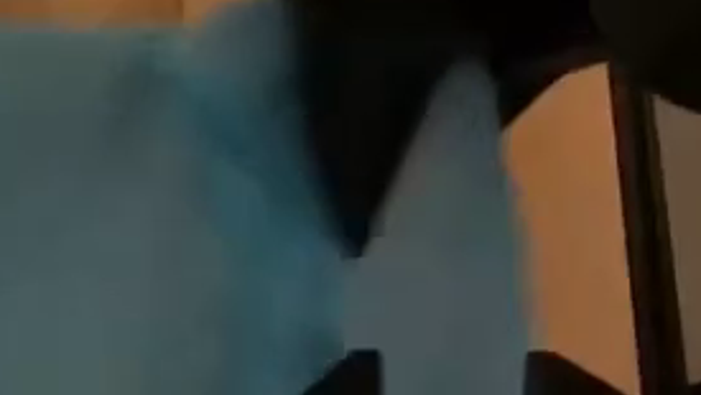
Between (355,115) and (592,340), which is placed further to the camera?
(592,340)

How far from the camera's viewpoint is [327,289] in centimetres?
21.2

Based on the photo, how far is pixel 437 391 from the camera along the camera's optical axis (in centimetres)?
22.1

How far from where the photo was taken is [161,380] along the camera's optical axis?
19.2 centimetres

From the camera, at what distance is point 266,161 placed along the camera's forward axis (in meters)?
0.21

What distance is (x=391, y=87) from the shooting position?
0.16 meters

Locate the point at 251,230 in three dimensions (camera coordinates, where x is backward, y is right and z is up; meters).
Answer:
(-0.212, -0.025, -0.009)

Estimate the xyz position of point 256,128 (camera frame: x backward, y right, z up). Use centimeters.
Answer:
(-21.2, -2.4, 1.7)

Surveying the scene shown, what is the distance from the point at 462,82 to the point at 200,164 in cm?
7.4

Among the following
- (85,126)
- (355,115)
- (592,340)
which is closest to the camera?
(355,115)

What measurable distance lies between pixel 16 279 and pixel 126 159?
3.8 centimetres

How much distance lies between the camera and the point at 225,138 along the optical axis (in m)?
0.22

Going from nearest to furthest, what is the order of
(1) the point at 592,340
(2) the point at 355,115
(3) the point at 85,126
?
1. (2) the point at 355,115
2. (3) the point at 85,126
3. (1) the point at 592,340

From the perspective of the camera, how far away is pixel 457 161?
192 millimetres

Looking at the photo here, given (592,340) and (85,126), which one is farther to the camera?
(592,340)

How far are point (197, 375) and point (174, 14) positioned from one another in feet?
0.31

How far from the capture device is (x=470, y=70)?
17.2 centimetres

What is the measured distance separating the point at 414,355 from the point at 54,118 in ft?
0.35

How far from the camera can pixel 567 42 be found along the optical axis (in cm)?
16.3

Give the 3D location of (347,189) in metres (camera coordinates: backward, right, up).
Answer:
(-0.180, 0.000, 0.001)

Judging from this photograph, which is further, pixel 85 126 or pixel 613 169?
pixel 613 169

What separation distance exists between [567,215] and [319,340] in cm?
9.7

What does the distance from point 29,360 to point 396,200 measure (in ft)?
0.30
